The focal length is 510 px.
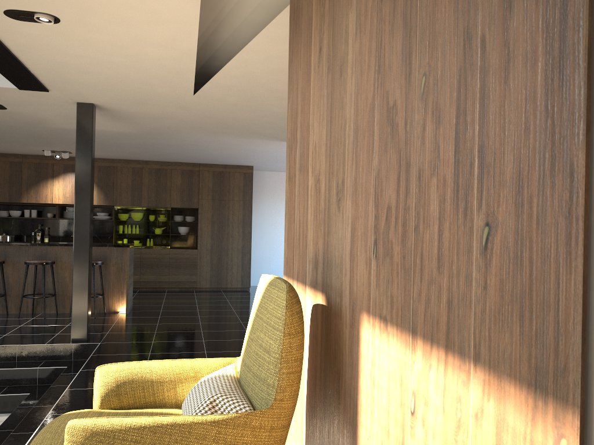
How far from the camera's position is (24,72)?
15.3 feet

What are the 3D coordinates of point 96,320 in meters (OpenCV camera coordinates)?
(-2.78, 1.26, 7.12)

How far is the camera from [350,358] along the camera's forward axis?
1.85 metres

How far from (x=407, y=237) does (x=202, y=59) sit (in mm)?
4380

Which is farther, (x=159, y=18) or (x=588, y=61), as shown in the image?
(x=159, y=18)

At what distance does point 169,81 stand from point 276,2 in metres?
1.51

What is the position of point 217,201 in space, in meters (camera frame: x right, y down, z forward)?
(-1.69, -0.59, 10.97)

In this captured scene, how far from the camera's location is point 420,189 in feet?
4.36

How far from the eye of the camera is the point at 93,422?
1638 millimetres

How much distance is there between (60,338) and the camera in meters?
5.92

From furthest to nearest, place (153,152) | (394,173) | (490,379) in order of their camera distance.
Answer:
(153,152), (394,173), (490,379)

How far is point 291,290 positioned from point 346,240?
275 millimetres

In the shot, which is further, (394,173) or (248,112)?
(248,112)

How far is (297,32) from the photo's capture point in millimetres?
2857

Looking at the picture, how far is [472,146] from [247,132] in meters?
6.46

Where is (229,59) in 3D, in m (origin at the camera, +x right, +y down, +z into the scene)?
(-0.68, -1.72, 5.20)

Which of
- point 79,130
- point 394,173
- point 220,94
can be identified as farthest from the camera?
point 79,130

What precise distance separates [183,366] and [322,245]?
0.86 m

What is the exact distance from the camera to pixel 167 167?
423 inches

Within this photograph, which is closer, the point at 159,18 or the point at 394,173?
the point at 394,173

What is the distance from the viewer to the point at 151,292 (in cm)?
1026

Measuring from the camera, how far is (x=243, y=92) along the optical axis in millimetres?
5224

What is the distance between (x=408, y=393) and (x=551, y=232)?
27.1 inches
